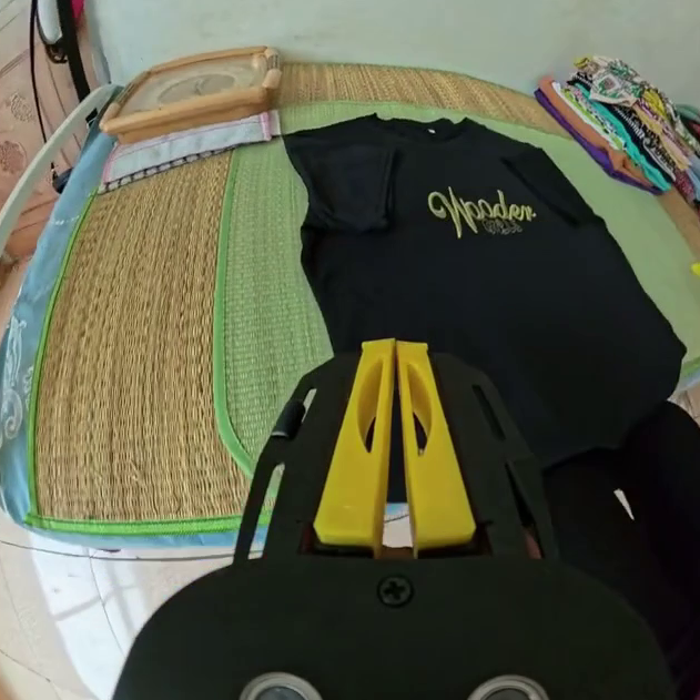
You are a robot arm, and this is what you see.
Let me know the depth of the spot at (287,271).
50.3 centimeters or so.
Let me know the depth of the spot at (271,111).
70.1 centimeters or so.
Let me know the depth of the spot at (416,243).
53.8 centimeters or so.
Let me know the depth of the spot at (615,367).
45.3 centimeters or so.
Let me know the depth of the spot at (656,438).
38.0 centimeters or so.
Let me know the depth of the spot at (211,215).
55.2 centimeters or so.
